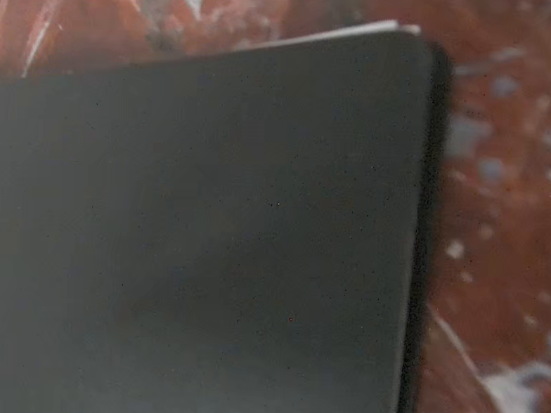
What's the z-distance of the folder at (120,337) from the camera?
12 centimetres
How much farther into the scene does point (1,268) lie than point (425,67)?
4 centimetres
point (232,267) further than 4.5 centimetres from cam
Yes
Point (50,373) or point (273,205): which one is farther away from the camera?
Point (50,373)
